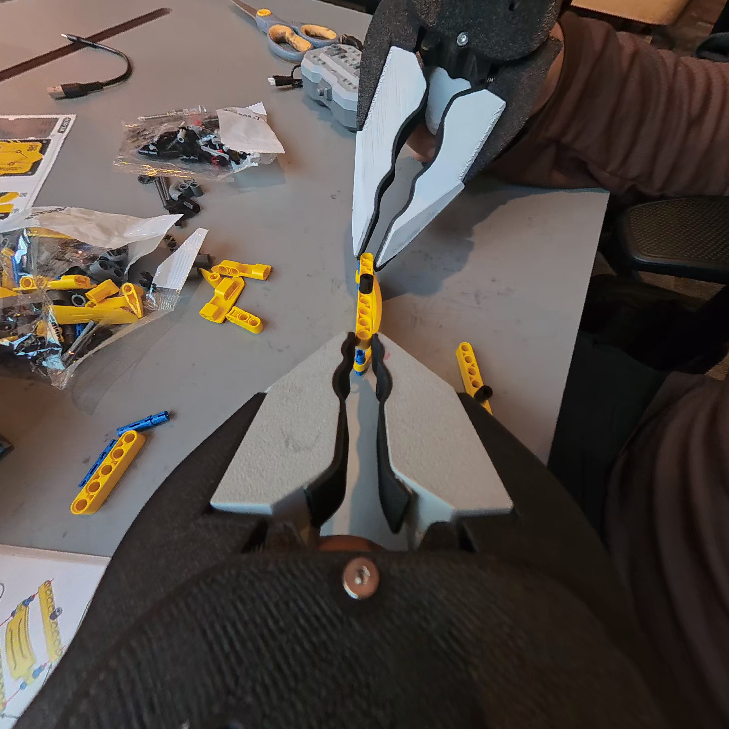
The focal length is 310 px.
[request] How far is the grey table near (493, 300) from me, looking through this camera? I need it in mm. A rough figure will do. Digits only.
[reply] 215
[request] Which is nearer to the camera, would you say: the blue axle near (97, 464) or pixel (459, 472)?
[reply] pixel (459, 472)
[request] Depth reading at the small yellow plastic assembly near (366, 307)? I need it in mm. A rough figure will do. Digits only.
[reply] 155
[request] So is pixel (670, 158) further from the camera than 150 mm, would you say? Answer yes or no.
[reply] Yes
[request] How far is pixel (461, 488) from me, looking through this camera? I need it in mm. A rough figure will do. Digits only.
[reply] 68
[request] Do you think pixel (281, 229) or pixel (327, 129) is closer to the camera?
[reply] pixel (281, 229)
[request] Find the real distance, not the image one, between the small yellow plastic assembly near (366, 307) and the blue axle near (97, 464). I need it in mm. A rough figure will do. Digits only.
[reply] 152
